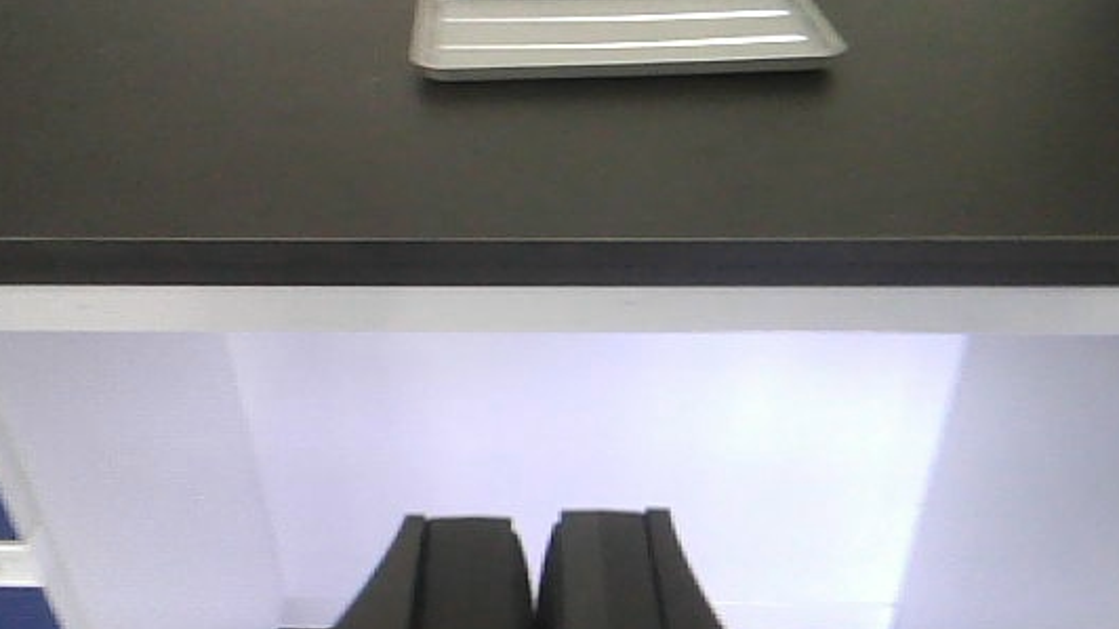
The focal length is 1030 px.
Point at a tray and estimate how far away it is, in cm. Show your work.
Location: (623, 26)
Opposite edges: (410, 32), (831, 24)
Size in the image = sqrt((831 - 410)^2 + (32 - 24)^2) = 421 px
Actual size: about 24.4 cm
Depth = focal length * actual size / size in the image = 1030 * 24.4 / 421 = 59.7 cm
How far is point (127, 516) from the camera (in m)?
0.723
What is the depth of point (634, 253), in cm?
43.3
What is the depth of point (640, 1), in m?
0.656
